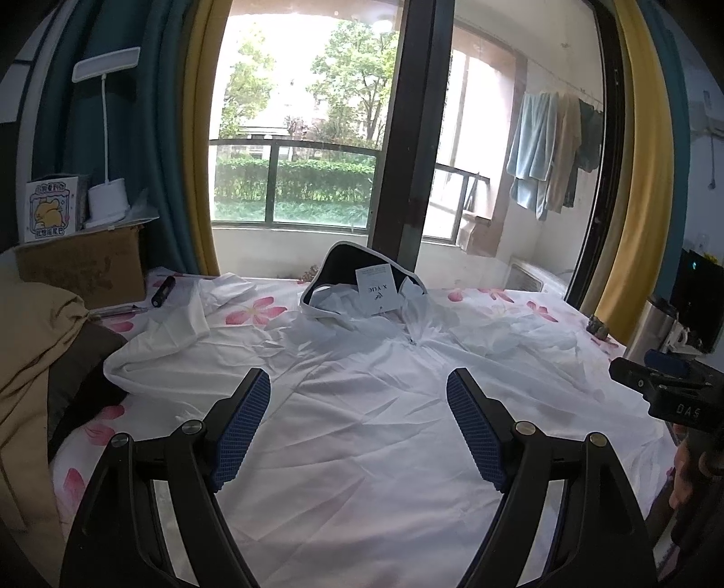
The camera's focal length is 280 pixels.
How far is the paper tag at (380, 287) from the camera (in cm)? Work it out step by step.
Physical size ≈ 6.3 cm
Edge pixels: (359, 294), (395, 284)
Size in the image = sqrt((395 - 359)^2 + (294 - 284)^2) = 37 px
Distance = focal length * physical size / size in the image = 280 * 6.3 / 37 = 47.7 cm
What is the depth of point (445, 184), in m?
2.032
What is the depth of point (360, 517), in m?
0.167
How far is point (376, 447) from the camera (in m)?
0.237
